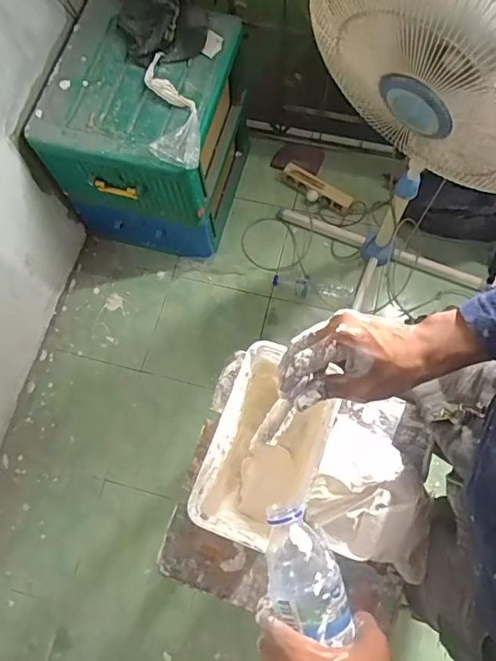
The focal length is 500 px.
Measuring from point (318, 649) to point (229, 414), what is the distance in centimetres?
23.5

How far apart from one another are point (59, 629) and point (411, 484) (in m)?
1.088

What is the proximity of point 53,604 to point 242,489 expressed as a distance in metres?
0.915

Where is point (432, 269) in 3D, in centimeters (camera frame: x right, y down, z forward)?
(53.1, -17.7, 143.0)

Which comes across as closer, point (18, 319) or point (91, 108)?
point (91, 108)

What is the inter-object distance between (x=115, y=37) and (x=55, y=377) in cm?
87.1

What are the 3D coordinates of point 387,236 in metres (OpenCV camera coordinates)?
(0.393, -0.264, 1.392)

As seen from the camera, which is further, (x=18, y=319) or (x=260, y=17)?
(x=18, y=319)

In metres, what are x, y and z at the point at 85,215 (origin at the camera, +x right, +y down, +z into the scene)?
(-0.443, -0.314, 1.356)

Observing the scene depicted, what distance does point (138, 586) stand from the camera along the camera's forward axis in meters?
1.254

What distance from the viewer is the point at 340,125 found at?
58.71 inches

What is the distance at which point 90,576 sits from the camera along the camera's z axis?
50.05 inches

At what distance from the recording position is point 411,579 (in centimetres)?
58.3

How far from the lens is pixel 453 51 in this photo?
1.727 ft

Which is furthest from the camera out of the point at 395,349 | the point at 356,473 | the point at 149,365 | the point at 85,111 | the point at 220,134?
the point at 149,365

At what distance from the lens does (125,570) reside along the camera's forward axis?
1.269 meters

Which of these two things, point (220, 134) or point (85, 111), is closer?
point (85, 111)

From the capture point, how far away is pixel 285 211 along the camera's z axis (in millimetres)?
1467

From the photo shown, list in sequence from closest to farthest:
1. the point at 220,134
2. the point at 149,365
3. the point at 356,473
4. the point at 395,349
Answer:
the point at 395,349 → the point at 356,473 → the point at 220,134 → the point at 149,365

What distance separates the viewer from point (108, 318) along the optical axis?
143.5 centimetres

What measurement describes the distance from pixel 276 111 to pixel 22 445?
1192mm

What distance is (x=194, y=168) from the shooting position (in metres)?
1.030

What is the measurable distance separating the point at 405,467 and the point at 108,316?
1.052 meters
